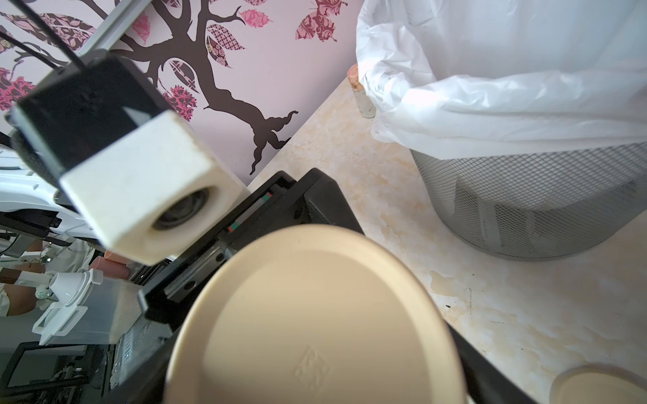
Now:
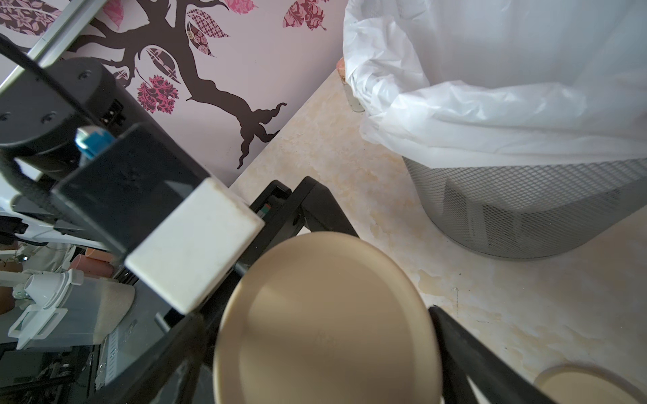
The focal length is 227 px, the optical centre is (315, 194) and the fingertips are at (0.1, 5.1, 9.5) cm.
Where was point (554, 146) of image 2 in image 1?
[558, 132]
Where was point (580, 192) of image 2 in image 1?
[594, 184]
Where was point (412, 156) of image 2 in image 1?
[422, 148]
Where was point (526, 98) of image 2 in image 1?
[527, 85]
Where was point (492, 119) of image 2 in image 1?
[496, 106]
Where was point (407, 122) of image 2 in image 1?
[418, 114]
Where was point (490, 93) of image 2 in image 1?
[494, 82]
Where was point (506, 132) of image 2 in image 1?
[511, 119]
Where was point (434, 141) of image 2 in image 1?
[443, 132]
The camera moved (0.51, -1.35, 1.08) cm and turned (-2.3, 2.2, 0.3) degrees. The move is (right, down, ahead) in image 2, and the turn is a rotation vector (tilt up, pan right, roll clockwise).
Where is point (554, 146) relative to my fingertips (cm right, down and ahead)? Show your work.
Same point in image 1: (558, 132)
Lens distortion: small
Without the rotation = (558, 132) rotated by (2.3, -2.2, -0.3) degrees = (542, 124)
Shift in y = 124 − 146 = -22 px
Pixels from centre = 124 − 194 = -70 px
Depth = (focal length × move down − pixels from centre × move ahead) ÷ shift = (227 × (-1.35) − (-70) × 1.08) ÷ (-22) = (-306.45 − (-75.6)) ÷ (-22) = -230.85 ÷ (-22) = 10.5 cm
Right of the camera ≈ 11.1 cm
Down from the camera ≈ -2.0 cm
Offset = (right, down, depth) − fingertips = (11.1, -2.0, 10.5) − (0.1, 5.1, 9.5) = (11.0, -7.1, 1.0) cm
Between the fingers? no
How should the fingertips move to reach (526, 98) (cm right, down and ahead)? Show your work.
Same point in image 1: (527, 85)
Lens distortion: small, but non-square pixels can throw off triangulation
Estimated depth ≈ 9.1 cm
Right of the camera ≈ 8.5 cm
Down from the camera ≈ -3.6 cm
Offset = (right, down, depth) − fingertips = (8.5, -3.6, 9.1) − (0.1, 5.1, 9.5) = (8.4, -8.7, -0.4) cm
Between the fingers? no
